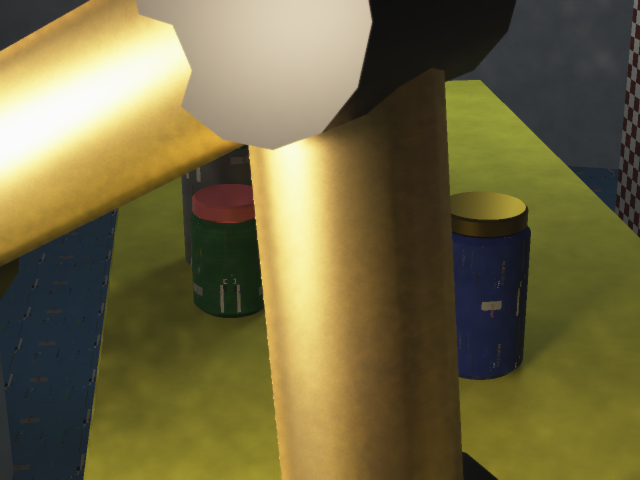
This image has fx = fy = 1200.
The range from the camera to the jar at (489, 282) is 36 in.
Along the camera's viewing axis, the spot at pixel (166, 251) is 47 in out.
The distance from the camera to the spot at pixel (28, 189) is 18 in.
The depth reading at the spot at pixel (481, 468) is 22 in.
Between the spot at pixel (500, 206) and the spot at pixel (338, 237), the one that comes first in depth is the spot at pixel (338, 237).
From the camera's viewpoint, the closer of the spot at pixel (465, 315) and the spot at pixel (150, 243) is the spot at pixel (465, 315).
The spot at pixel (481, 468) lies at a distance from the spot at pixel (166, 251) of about 27 in.
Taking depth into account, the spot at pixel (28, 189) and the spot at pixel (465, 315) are 20 in apart.
